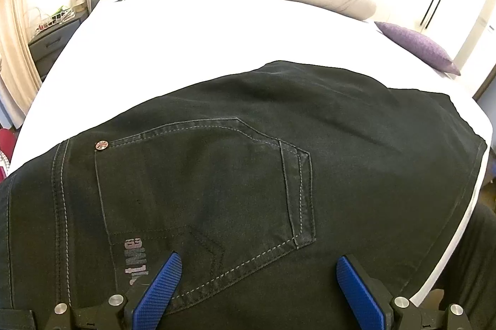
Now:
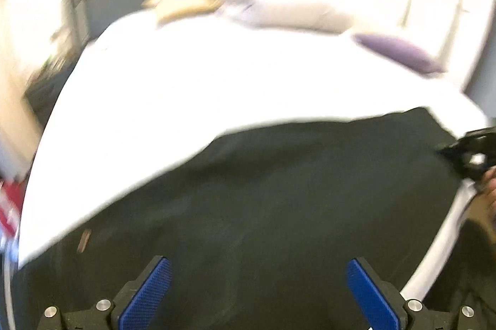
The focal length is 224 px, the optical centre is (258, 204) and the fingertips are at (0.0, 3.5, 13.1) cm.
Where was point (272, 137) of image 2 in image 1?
[322, 79]
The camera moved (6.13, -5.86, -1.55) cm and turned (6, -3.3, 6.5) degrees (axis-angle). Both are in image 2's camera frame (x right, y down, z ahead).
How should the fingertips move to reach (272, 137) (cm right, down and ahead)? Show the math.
Match in image 1: (322, 79)
Lens distortion: too large to triangulate
Estimated depth ~ 28.1 cm
Right of the camera ~ 1.8 cm
Down from the camera ~ -8.7 cm
From the fingertips = (right, down, depth) - fingertips = (1.8, -8.7, 28.1) - (0.0, 3.5, 13.1) = (1.8, -12.2, 15.0) cm
Between the fingers? no
